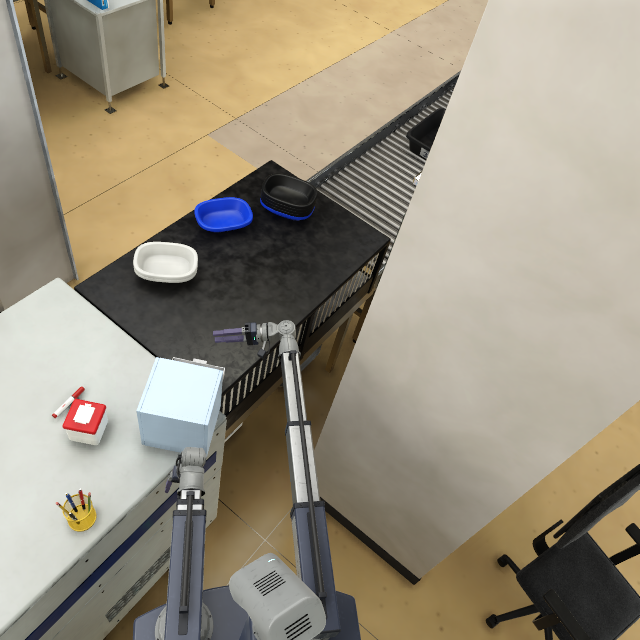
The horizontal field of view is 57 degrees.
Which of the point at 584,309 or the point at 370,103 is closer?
the point at 584,309

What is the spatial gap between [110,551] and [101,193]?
3.017 meters

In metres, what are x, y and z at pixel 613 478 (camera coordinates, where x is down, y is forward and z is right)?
(0.963, 3.590, 1.783)

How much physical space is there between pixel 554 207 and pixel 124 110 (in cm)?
440.1

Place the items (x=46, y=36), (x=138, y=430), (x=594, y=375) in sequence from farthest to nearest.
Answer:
(x=46, y=36)
(x=138, y=430)
(x=594, y=375)

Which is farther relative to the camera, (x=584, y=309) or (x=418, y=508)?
(x=418, y=508)

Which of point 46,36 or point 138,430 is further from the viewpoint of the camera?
point 46,36

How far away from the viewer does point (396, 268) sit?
1.755 m

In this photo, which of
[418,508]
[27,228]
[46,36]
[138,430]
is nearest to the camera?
[138,430]

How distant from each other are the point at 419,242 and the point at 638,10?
2.457 ft

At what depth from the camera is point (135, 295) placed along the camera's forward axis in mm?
2336

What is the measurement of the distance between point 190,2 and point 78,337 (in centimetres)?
517.4

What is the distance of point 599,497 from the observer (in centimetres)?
213.0

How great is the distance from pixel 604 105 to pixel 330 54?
5.340m

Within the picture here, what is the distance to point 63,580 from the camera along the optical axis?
1738mm

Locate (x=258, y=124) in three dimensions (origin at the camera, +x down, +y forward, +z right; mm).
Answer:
(-1678, 5072, -528)

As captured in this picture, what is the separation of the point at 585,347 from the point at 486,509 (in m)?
0.956

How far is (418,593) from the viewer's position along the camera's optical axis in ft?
9.833

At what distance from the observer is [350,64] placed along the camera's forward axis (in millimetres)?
5906

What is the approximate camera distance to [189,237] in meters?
2.567

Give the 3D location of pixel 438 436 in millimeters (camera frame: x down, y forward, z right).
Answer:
(419, 2125, 426)

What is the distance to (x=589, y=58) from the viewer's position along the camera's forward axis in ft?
3.635

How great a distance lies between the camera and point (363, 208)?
3.476 meters
